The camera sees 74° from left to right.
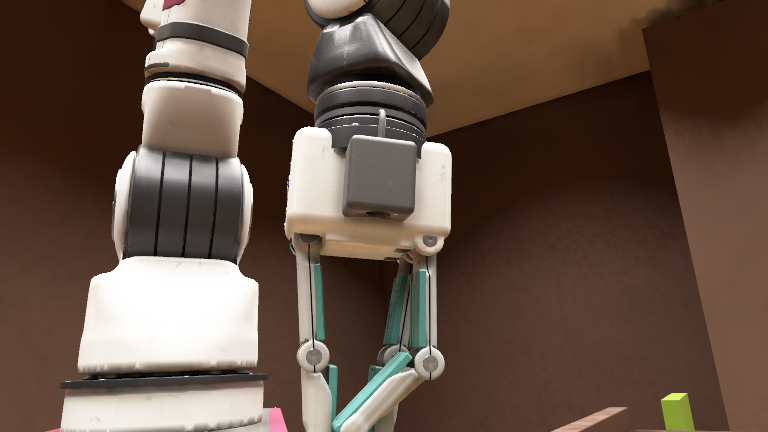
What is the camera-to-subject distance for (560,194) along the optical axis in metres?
4.210

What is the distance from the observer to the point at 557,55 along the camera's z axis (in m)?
3.811

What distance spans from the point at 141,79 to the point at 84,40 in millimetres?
357

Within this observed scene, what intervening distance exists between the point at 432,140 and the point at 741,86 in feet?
8.604

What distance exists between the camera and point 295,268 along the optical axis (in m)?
3.942

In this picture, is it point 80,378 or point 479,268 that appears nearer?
point 80,378

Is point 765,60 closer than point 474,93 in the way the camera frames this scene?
Yes

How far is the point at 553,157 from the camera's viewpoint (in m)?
4.313

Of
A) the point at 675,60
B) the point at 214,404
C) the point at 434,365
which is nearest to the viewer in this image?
the point at 434,365

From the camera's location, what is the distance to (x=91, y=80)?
2833 mm

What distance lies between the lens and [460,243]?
460.6 cm

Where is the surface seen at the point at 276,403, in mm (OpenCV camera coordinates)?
(-739, 1290, 3517)

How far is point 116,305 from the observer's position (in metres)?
0.406

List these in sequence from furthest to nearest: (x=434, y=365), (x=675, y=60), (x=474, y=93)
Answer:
(x=474, y=93) > (x=675, y=60) > (x=434, y=365)

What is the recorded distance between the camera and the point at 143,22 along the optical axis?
709 millimetres

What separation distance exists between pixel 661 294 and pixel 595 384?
807mm

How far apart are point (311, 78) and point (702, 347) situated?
3964mm

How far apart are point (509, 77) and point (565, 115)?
652 millimetres

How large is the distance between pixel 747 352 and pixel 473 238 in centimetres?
225.3

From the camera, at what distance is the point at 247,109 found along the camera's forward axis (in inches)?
150.87

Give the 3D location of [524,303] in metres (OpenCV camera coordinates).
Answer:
(1.146, 0.713, 4.169)

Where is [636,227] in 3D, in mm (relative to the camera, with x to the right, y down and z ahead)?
(1896, 86, 3839)

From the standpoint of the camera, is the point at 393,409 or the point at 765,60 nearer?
the point at 393,409
